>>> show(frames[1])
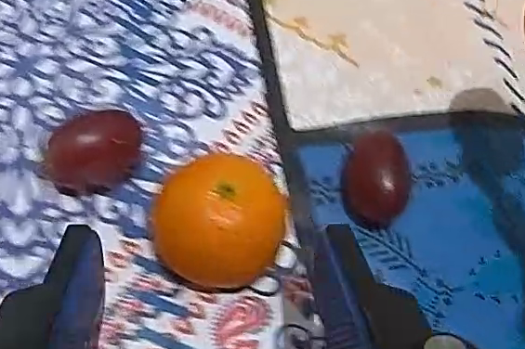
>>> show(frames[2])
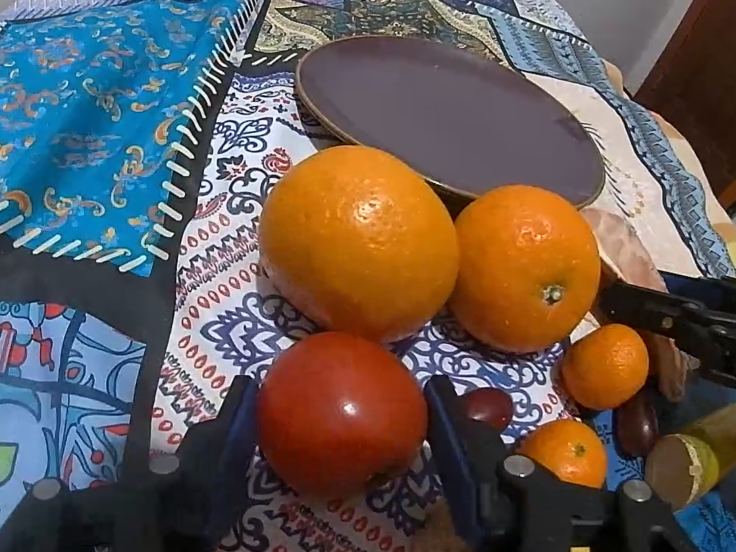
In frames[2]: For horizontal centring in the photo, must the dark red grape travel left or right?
left
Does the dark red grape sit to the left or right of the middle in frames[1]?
left
